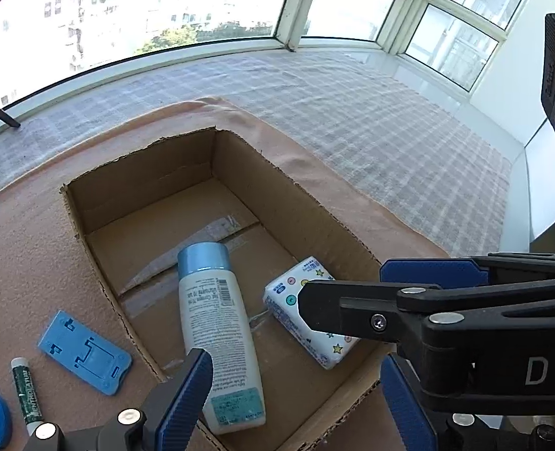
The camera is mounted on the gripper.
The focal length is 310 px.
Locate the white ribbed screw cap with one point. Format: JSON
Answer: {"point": null}
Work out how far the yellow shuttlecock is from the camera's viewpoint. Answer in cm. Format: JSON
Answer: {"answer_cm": null}
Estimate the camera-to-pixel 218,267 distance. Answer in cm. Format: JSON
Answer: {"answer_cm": 24.3}
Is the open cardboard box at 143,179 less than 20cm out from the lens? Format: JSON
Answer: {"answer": false}
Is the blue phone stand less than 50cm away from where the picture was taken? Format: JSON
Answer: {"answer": true}
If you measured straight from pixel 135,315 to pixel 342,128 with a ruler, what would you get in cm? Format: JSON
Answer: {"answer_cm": 45.9}
